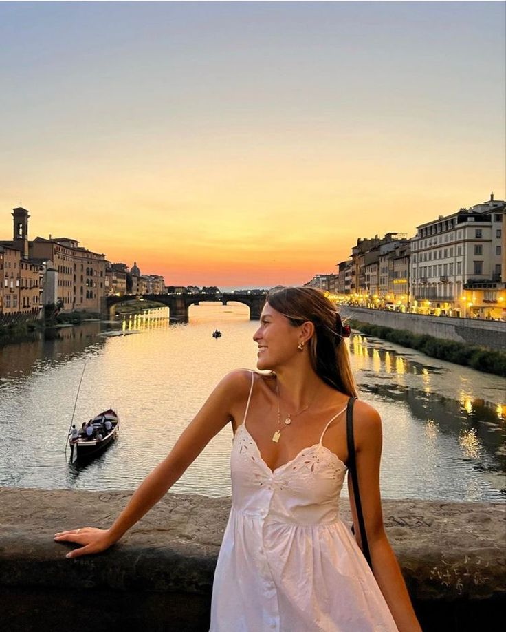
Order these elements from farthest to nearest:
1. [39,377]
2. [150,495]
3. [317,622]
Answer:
1. [39,377]
2. [150,495]
3. [317,622]

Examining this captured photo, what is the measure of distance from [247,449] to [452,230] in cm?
5354

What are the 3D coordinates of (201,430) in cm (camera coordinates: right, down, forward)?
(-13, 30, 154)

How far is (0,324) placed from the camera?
49.5 meters

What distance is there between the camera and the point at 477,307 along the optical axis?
4616 centimetres

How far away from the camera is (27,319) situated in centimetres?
5659

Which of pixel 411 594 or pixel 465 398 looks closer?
pixel 411 594

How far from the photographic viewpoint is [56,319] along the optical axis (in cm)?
6297

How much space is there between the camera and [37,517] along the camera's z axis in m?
1.91

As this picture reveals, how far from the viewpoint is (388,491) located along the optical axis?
12.9 m

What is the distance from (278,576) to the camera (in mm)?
1314

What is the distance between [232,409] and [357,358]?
118 feet

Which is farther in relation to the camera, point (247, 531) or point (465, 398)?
point (465, 398)

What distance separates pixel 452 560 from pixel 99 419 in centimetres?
1684

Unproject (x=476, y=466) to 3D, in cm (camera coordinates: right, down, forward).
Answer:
(547, 368, 1466)

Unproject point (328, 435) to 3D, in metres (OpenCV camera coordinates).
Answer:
(0.18, 0.29, 1.46)

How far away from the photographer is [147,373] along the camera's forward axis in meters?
30.0

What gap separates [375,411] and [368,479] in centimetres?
17

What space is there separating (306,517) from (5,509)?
116 centimetres

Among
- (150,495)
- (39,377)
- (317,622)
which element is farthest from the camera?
(39,377)

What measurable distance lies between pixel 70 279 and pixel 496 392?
65195mm

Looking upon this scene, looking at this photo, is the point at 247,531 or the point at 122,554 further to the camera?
the point at 122,554

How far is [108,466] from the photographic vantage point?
1476 cm
